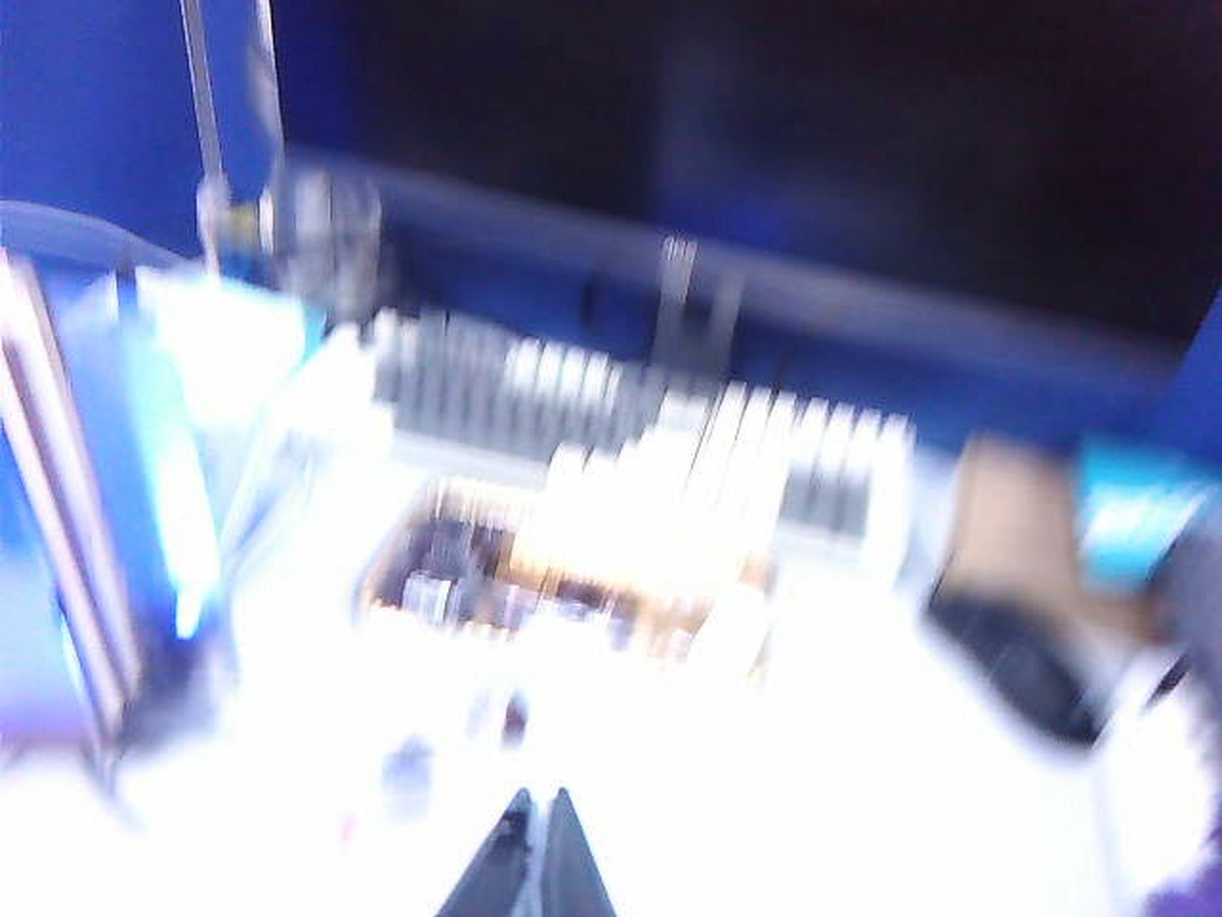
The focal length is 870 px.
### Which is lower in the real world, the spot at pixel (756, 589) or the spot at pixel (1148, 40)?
the spot at pixel (756, 589)

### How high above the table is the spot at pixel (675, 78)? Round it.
28 centimetres

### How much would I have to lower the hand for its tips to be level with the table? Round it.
29 centimetres

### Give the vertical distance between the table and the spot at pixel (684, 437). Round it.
4 centimetres

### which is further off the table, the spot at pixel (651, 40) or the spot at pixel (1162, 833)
the spot at pixel (651, 40)

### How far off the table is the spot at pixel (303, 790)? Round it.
0 centimetres

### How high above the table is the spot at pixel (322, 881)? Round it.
0 centimetres

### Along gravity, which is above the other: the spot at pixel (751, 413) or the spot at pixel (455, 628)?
the spot at pixel (751, 413)

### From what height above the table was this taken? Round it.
37 centimetres

